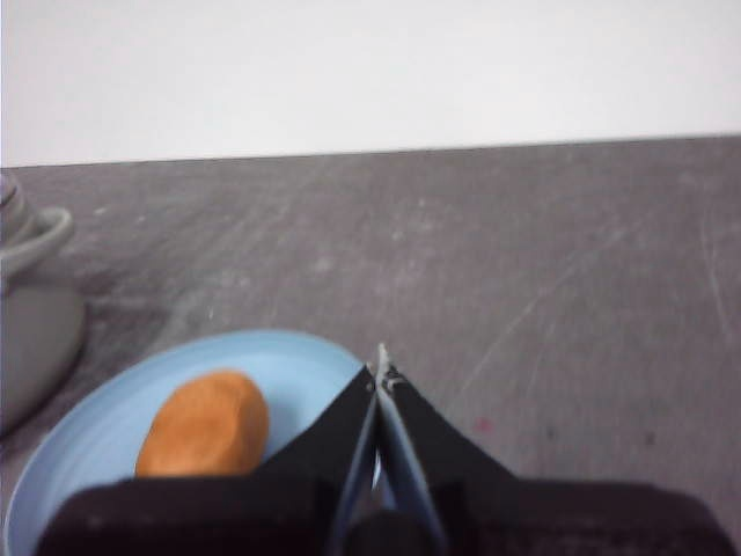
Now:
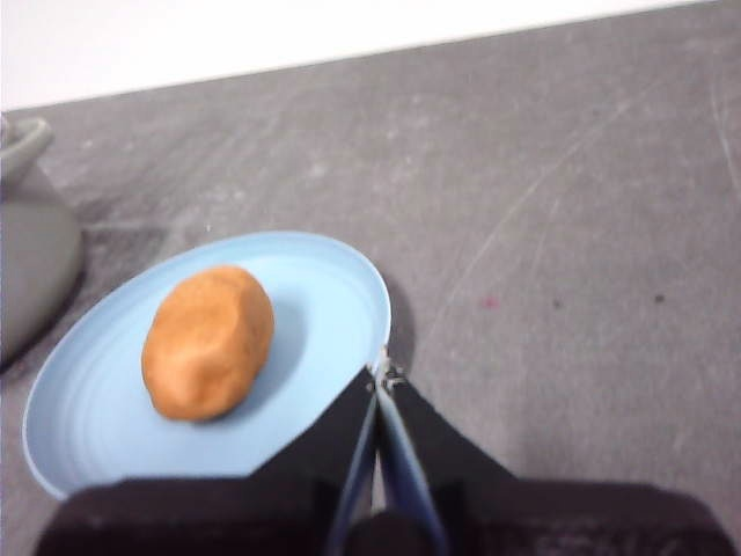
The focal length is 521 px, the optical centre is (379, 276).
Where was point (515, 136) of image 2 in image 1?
[515, 251]
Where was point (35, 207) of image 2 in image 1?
[47, 289]
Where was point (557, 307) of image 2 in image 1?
[550, 437]
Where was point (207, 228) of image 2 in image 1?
[210, 315]
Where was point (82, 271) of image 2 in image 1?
[81, 348]
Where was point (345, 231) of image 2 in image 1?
[346, 332]
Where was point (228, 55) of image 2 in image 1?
[247, 139]
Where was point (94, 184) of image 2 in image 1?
[102, 255]
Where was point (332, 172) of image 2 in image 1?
[337, 268]
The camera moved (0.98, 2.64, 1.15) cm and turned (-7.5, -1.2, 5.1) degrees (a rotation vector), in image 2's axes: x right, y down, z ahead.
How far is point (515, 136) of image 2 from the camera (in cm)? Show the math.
Same point in image 1: (515, 251)
Lens distortion: small
Corrected for the turn = (515, 251) rotated by (7.5, 1.2, -5.1) degrees = (523, 169)
Disparity in y = 169 − 136 = 33 px
Pixels from centre = 169 − 276 = -107 px
Depth = (focal length × move down − pixels from centre × move ahead) / disparity = (521 × 2.64 − (-107) × 1.15) / 33 = (1375.44 − (-123.05)) / 33 = 1498.49 / 33 = 45.4 cm
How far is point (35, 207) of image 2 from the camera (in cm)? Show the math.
Same point in image 1: (47, 289)
Lens distortion: small
Corrected for the turn = (47, 289) rotated by (7.5, 1.2, -5.1) degrees = (61, 250)
Disparity in y = 250 − 207 = 43 px
Pixels from centre = 250 − 276 = -26 px
Depth = (focal length × move down − pixels from centre × move ahead) / disparity = (521 × 2.64 − (-26) × 1.15) / 43 = (1375.44 − (-29.9)) / 43 = 1405.34 / 43 = 32.7 cm
